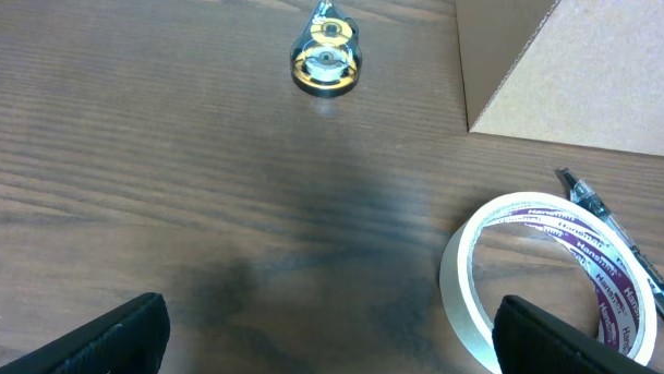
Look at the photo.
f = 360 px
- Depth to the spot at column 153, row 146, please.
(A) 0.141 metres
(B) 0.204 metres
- B
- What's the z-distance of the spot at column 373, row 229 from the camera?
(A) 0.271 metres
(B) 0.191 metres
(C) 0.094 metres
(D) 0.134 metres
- B
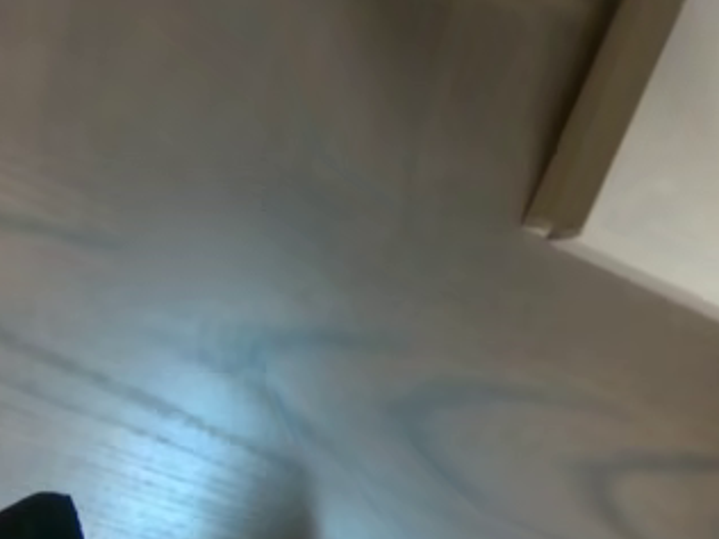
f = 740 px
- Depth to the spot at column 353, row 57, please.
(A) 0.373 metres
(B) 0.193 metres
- A
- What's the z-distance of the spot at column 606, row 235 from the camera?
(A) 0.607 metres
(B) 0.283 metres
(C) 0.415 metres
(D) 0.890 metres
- B
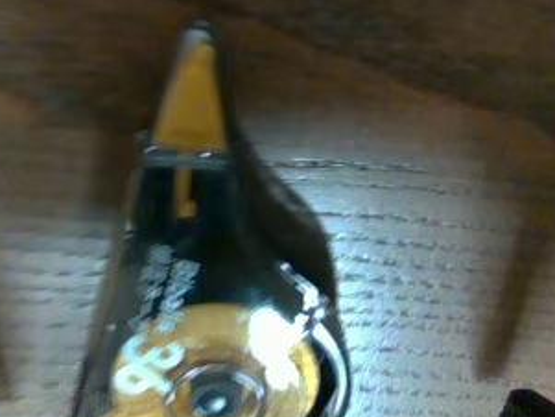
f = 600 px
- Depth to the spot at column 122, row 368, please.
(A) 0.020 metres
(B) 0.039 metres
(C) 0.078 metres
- C
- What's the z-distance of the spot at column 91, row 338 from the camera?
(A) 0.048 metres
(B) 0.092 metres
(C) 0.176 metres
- B
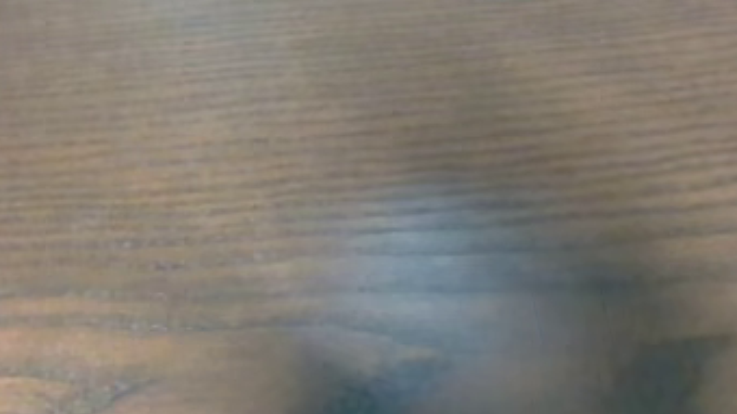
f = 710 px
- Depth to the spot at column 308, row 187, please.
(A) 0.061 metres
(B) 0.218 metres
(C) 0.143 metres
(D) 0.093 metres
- B
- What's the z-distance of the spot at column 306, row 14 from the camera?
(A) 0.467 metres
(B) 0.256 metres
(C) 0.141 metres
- B
